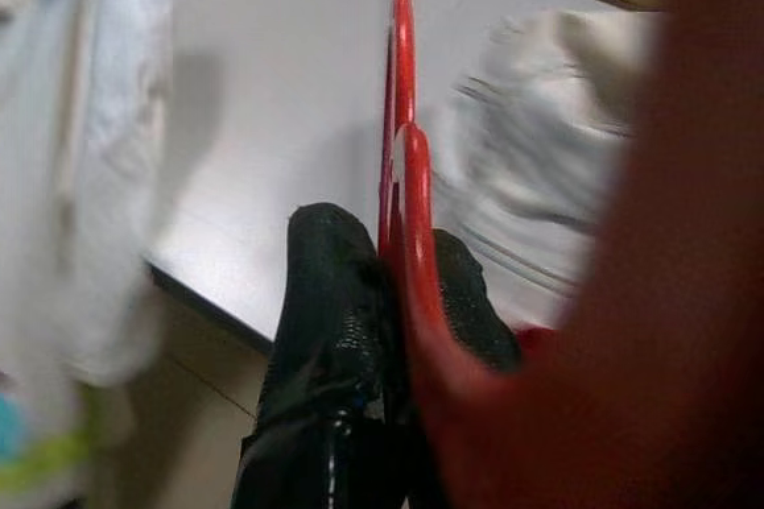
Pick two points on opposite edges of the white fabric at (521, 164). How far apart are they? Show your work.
Actual size ≈ 12.7 cm
Edges: (491, 268), (566, 12)
Size in the image = √((566 − 491)² + (268 − 12)²) = 267 px
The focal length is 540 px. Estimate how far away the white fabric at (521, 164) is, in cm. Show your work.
Distance = focal length × actual size / size in the image = 540 × 12.7 / 267 = 25.7 cm
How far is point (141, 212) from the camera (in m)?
0.29
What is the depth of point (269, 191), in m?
0.33
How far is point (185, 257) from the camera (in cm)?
28.8
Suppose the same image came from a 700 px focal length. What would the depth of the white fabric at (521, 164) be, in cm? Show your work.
Distance = focal length × actual size / size in the image = 700 × 12.7 / 267 = 33.3 cm
